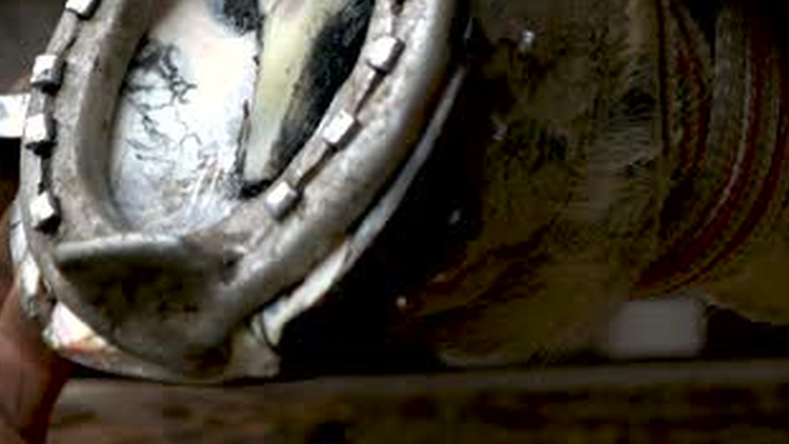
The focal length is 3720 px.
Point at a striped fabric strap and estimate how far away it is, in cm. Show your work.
Position in the image: (734, 158)
Endpoints: (698, 285), (762, 11)
Size in the image = sqrt((762 - 698)^2 + (285 - 11)^2) = 281 px
Physical size: about 8.3 cm
Depth = focal length * physical size / size in the image = 3720 * 8.3 / 281 = 109.9 cm
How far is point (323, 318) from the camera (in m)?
0.970
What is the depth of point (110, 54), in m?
1.020
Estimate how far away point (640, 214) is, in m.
1.055
